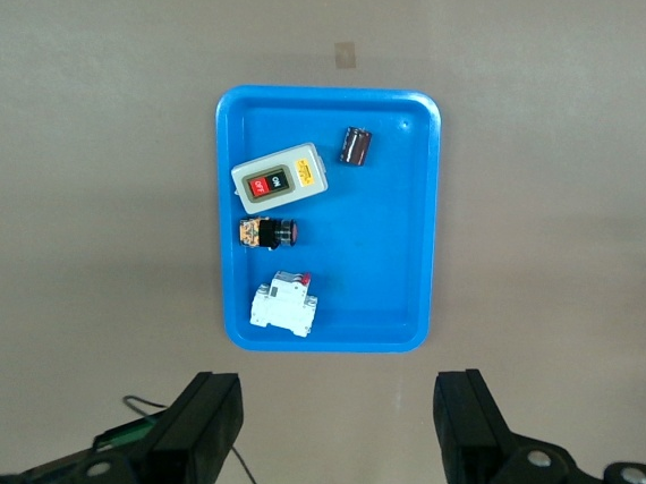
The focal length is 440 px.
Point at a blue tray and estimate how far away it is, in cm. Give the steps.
Position in the image: (364, 246)
Edges: (325, 350), (329, 88)
Apparent span = √((329 − 325)² + (350 − 88)²) = 262 px
True span ≈ 32.7 cm
Distance from the camera = focal length × true span / apparent span = 440 × 32.7 / 262 = 54.9 cm
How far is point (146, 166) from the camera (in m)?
0.544
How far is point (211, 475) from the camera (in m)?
0.135
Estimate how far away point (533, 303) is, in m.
0.603
